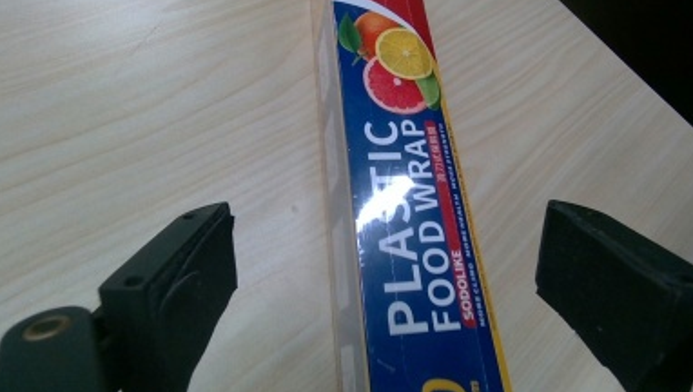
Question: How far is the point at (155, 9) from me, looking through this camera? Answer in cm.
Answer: Somewhere near 22.3 centimeters.

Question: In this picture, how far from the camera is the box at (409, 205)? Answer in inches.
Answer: Somewhere near 5.8 inches.

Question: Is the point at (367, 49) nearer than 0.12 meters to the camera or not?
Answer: No.

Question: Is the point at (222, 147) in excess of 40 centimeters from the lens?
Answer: No.

